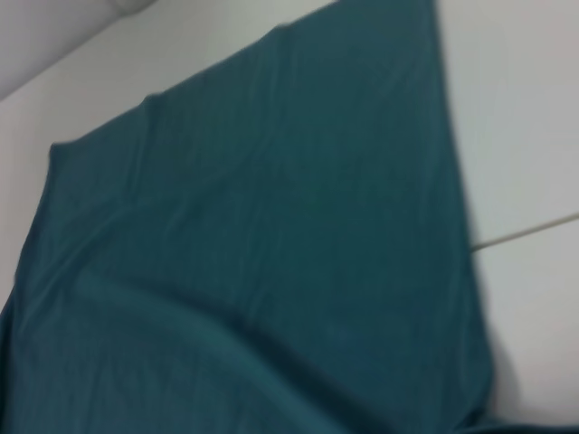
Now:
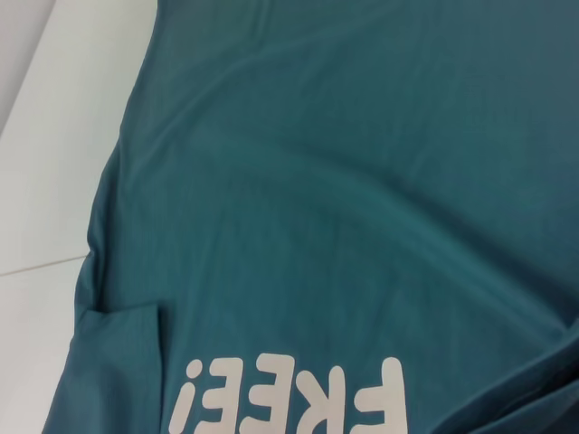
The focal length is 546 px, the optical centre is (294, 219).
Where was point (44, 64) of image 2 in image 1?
out of view
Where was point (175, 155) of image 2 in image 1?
[61, 301]
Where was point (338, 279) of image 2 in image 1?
[196, 416]
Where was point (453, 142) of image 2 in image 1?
[282, 282]
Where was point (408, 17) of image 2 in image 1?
[249, 171]
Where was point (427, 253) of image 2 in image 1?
[262, 386]
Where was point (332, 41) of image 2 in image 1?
[192, 191]
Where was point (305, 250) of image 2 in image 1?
[169, 389]
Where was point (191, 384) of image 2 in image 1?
out of view
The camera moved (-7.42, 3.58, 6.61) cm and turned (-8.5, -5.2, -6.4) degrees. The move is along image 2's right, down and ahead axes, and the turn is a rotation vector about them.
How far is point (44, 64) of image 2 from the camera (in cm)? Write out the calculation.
In image 1: out of view, so can't triangulate
Depth by eye ≈ 84.1 cm
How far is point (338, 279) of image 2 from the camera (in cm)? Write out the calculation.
In image 1: (196, 416)
Lens distortion: small
With the camera's turn undone = (196, 416) rotated by (8.5, 5.2, 6.4) degrees = (233, 318)
Shift in x = 233 - 338 = -105 px
Pixels from centre = 233 - 294 = -61 px
Depth = (focal length * move right - pixels from centre * move ahead) / shift = (546 * (-7.42) - (-61) * 6.61) / (-105) = (-4051.32 - (-403.21)) / (-105) = -3648.11 / (-105) = 34.7 cm
